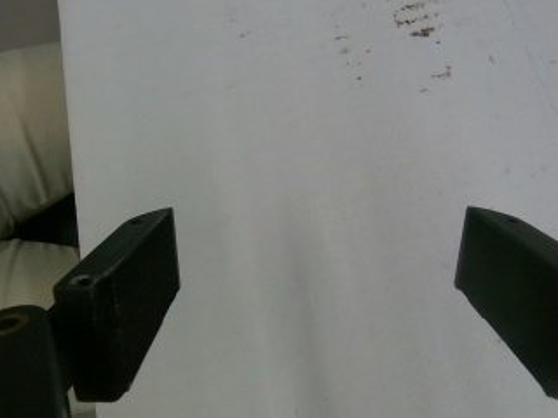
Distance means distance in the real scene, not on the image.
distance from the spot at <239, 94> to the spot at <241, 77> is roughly 1.2 centimetres
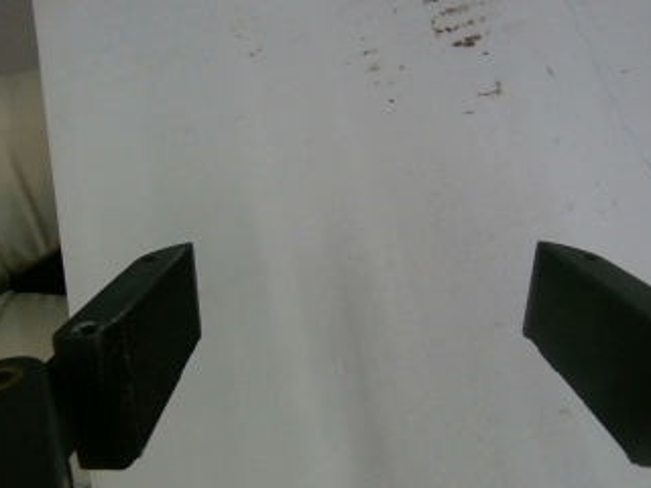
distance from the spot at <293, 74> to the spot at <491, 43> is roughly 10.8 centimetres
